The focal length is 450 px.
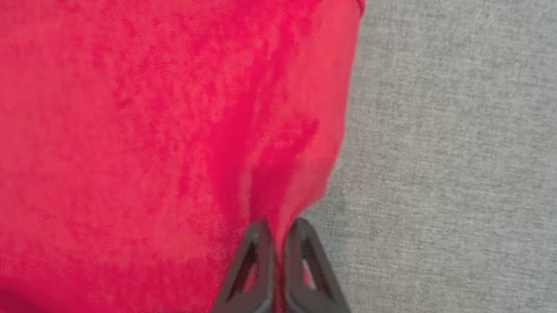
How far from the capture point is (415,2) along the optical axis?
0.157 meters

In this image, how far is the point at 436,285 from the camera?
152 millimetres

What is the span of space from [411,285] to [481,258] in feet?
0.084

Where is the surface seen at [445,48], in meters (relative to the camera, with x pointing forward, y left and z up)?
(0.156, -0.055, 0.036)

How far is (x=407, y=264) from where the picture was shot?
0.498 ft

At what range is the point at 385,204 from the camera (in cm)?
15.2

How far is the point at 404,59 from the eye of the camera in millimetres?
155

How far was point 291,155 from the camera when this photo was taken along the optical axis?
0.407 feet

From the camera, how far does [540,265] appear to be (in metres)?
0.154

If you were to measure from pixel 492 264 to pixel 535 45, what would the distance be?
2.98 inches

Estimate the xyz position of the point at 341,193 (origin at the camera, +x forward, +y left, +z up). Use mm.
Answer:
(151, -21, -13)

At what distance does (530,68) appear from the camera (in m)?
0.158

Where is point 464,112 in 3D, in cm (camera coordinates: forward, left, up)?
(15.5, -6.2, 1.4)

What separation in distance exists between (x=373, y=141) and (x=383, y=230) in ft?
0.098

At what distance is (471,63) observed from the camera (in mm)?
156

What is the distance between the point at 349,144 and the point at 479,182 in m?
0.046
